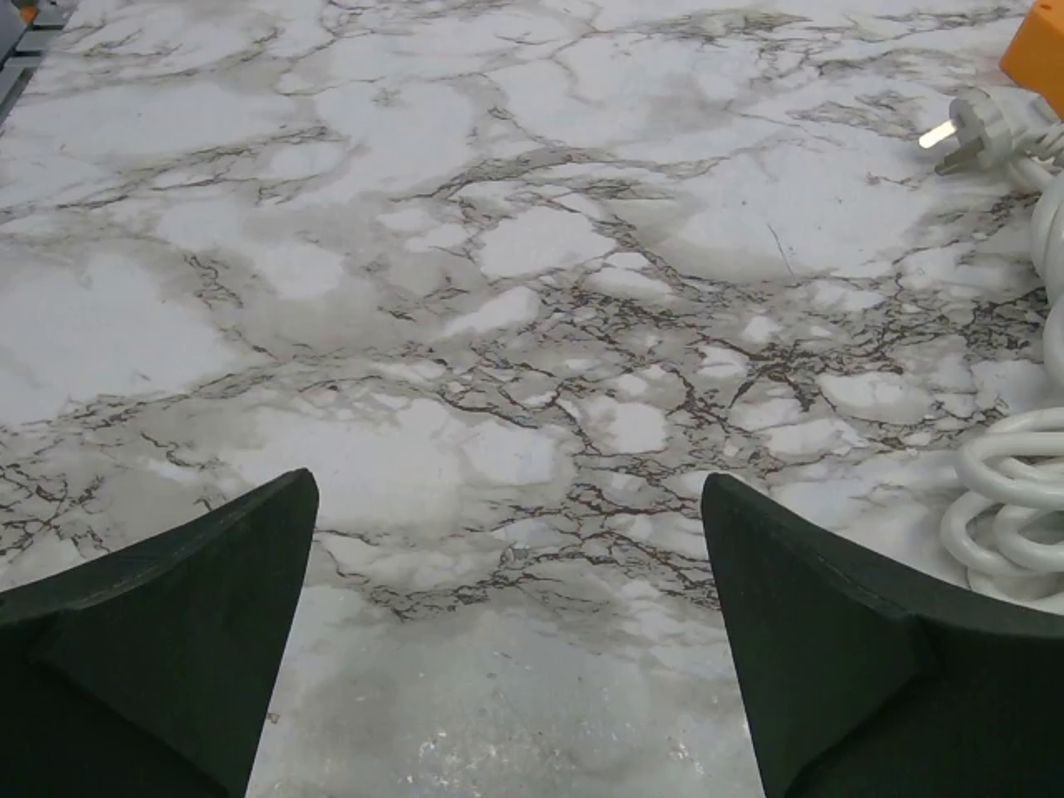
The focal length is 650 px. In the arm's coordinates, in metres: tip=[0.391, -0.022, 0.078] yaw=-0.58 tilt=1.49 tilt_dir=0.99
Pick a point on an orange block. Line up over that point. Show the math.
Orange block: at (1033, 62)
Going straight down, the gripper lands at: (514, 586)
Gap right in the image ≈ 0.264 m
Gap up in the image ≈ 0.270 m
Image right, in the arm's axes = (cos(yaw), sin(yaw)) = (cos(-0.58), sin(-0.58)) = (0.836, -0.548)
Image up, in the arm's axes = (-sin(yaw), cos(yaw)) = (0.548, 0.836)
Move = gap right * image right + gap up * image up = 0.264 * (0.836, -0.548) + 0.270 * (0.548, 0.836) = (0.369, 0.081) m
Target = tip + move = (0.391, -0.022) + (0.369, 0.081) = (0.760, 0.059) m
Distance to move = sqrt(0.369^2 + 0.081^2) = 0.378 m
Lined up to begin with (within 0.02 m)? 0.378 >= 0.02, so no
